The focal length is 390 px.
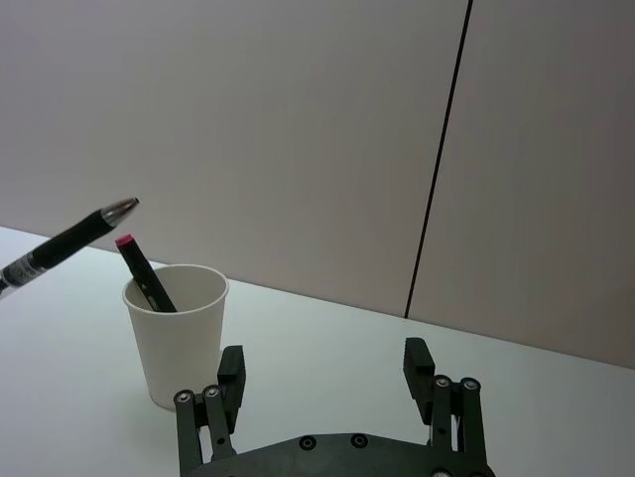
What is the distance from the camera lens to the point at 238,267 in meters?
0.58

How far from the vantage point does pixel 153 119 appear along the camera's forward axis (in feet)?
1.74

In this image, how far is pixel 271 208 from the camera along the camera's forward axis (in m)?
0.53

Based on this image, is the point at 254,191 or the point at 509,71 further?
the point at 254,191

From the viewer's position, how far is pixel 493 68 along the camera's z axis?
39.3 centimetres

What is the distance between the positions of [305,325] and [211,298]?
6.27 inches

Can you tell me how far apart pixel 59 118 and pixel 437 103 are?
0.53 metres

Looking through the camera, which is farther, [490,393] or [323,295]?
[323,295]

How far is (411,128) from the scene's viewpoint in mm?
439

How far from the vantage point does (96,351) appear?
1.372 feet

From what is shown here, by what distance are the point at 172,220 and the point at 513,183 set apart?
1.506 feet

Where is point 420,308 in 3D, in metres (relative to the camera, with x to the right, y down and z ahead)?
(0.140, 0.092, 0.515)

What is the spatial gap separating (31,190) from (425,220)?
0.62 meters

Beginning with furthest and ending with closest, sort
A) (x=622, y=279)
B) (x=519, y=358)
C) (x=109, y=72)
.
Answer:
1. (x=109, y=72)
2. (x=519, y=358)
3. (x=622, y=279)

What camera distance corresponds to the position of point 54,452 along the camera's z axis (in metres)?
0.31

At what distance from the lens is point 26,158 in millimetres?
614

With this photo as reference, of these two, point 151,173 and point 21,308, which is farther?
point 151,173

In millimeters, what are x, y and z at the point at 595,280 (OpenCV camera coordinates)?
(316, 47, 434)

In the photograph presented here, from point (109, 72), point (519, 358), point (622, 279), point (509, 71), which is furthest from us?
point (109, 72)

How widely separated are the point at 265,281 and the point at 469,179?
0.31 m

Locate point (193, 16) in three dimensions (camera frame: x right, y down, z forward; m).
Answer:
(-0.144, -0.267, 0.465)

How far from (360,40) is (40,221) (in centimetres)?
59.5

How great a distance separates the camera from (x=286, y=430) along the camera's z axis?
34.7cm
